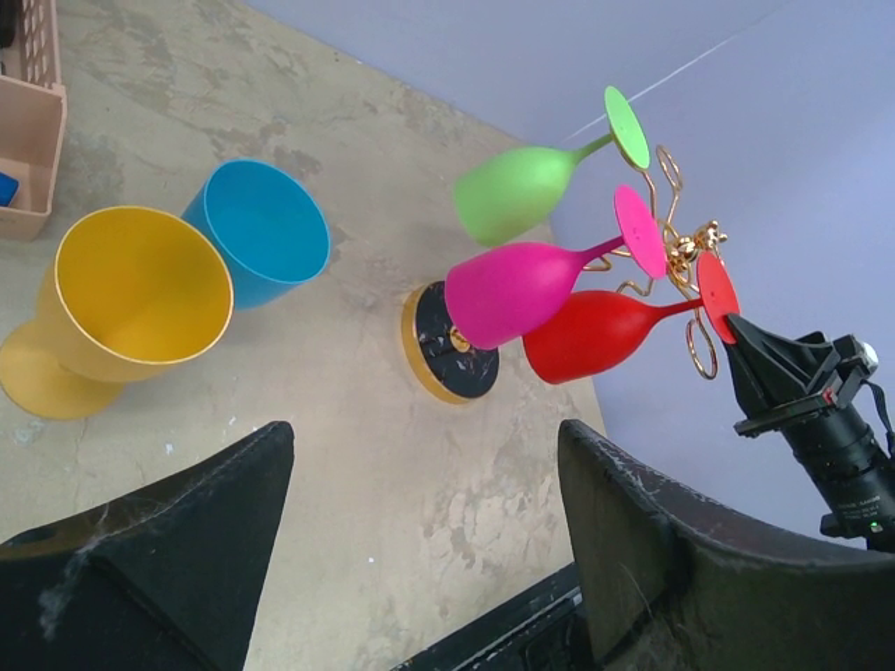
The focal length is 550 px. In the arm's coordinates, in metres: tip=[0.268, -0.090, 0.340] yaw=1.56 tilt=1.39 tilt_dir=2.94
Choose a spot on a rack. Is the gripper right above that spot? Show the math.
Rack: at (684, 252)
Going straight down, the gripper lands at: (78, 539)
Offset right in the picture ≈ 0.327 m
Offset up in the picture ≈ 0.244 m
Picture right, in the arm's axes = (cos(yaw), sin(yaw)) = (cos(1.56), sin(1.56)) = (0.011, 1.000)
Picture up, in the arm's axes = (-sin(yaw), cos(yaw)) = (-1.000, 0.011)
Move = offset right × picture right + offset up × picture up = 0.327 × (0.011, 1.000) + 0.244 × (-1.000, 0.011) = (-0.240, 0.330) m
Target = tip + move = (0.268, -0.090) + (-0.240, 0.330) = (0.028, 0.240) m
Length of the move = √((-0.240)² + 0.330²) = 0.408 m
Lined up (within 0.02 m)? 0.408 ≥ 0.02, so no
